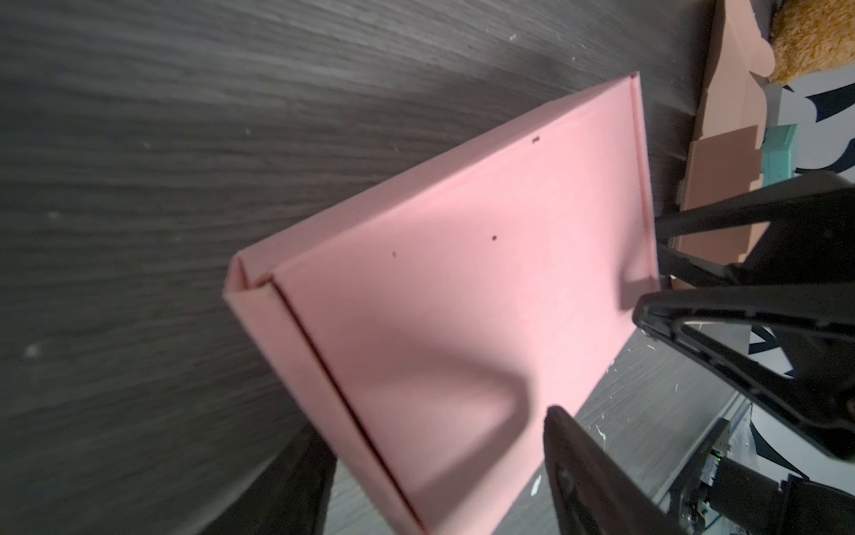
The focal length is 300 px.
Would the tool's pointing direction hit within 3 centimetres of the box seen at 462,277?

no

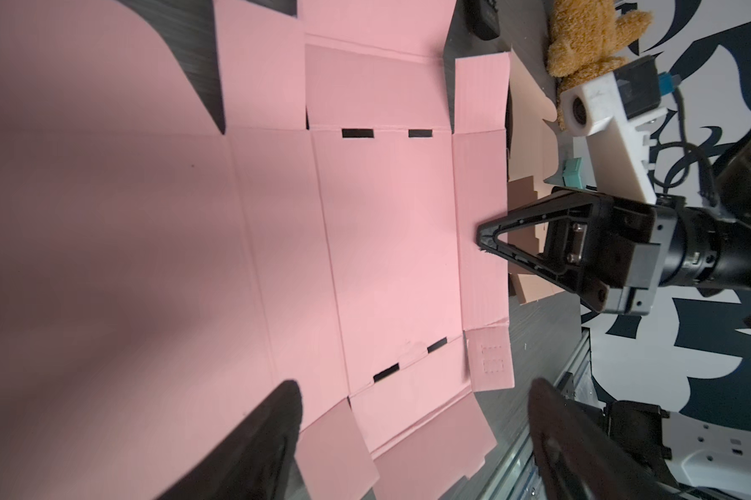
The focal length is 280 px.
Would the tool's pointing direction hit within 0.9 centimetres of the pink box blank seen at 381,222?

no

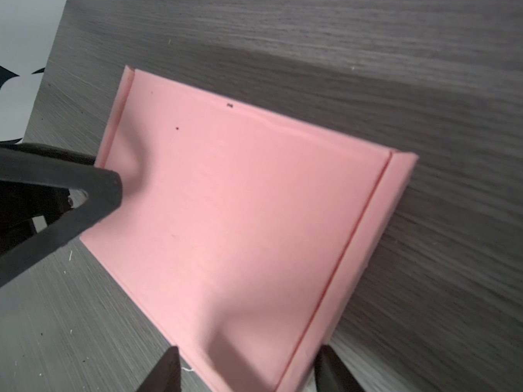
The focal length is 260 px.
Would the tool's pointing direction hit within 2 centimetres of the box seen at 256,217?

no

